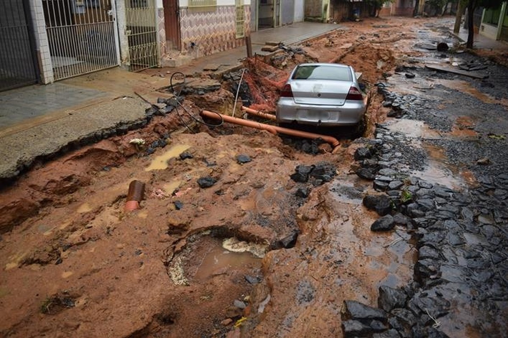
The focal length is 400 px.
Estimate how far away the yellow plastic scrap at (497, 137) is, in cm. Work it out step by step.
Edges: (487, 135), (505, 138)
Actual size ≈ 35.7 cm
Size in the image = √((505 − 487)² + (138 − 135)²) = 18 px
Distance from the camera = focal length × actual size ÷ size in the image = 400 × 35.7 ÷ 18 = 793.3 cm
